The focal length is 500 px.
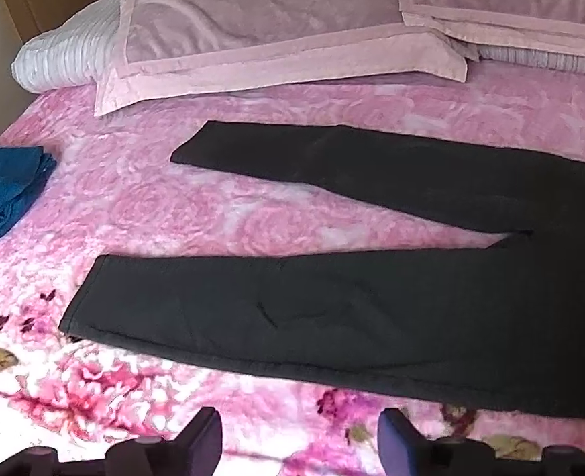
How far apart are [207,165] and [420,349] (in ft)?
1.63

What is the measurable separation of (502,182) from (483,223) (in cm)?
10.4

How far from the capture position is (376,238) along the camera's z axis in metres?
0.68

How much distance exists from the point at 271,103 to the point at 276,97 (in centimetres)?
2.2

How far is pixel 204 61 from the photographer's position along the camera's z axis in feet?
3.22

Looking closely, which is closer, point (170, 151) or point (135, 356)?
point (135, 356)

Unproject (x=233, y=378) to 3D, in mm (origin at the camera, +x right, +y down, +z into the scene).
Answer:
(-67, 155, 541)

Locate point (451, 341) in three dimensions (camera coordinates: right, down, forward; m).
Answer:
(0.175, 0.111, 0.524)

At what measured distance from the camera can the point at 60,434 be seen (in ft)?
1.71

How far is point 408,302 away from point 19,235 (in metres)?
0.66

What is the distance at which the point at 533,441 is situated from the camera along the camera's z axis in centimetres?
43.0

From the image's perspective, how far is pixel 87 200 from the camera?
839 millimetres

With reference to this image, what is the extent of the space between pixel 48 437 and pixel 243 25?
2.740ft

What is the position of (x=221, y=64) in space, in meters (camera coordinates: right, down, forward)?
(-0.144, -0.357, 0.984)

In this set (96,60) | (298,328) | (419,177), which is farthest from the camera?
(96,60)

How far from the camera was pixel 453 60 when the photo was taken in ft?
2.98

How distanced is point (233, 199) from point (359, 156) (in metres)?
0.21

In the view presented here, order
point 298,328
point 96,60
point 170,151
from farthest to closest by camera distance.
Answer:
point 96,60
point 170,151
point 298,328

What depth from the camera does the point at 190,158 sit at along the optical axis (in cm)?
87.7

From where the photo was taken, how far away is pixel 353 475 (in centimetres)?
44.7

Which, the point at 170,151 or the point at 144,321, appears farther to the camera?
the point at 170,151

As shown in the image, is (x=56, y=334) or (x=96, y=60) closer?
(x=56, y=334)

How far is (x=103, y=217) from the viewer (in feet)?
2.60
